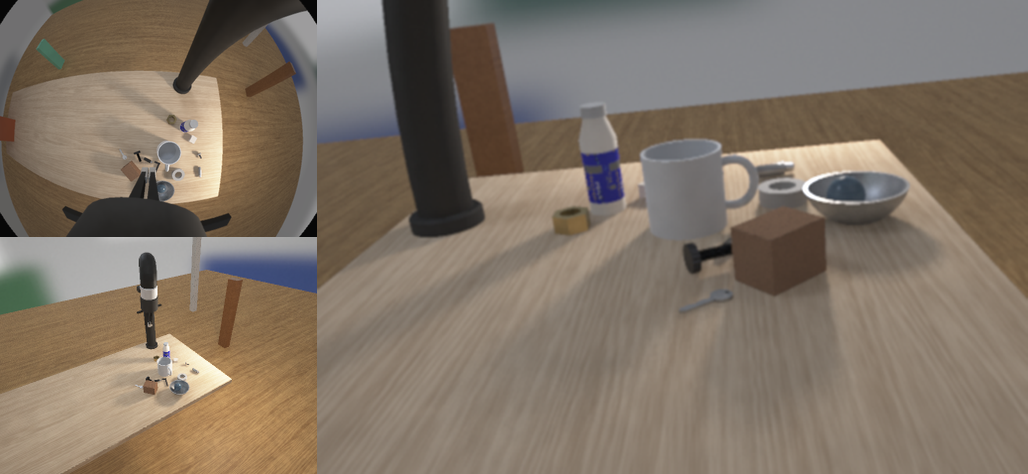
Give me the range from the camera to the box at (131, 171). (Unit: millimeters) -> 408 mm
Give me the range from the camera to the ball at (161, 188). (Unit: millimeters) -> 408 mm
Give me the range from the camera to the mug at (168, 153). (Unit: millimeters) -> 475 mm
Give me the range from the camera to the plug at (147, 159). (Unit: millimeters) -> 461 mm
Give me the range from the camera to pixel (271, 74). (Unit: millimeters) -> 845 mm
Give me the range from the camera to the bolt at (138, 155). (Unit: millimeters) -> 453 mm
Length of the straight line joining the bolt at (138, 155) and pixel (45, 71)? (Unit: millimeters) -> 2412 mm
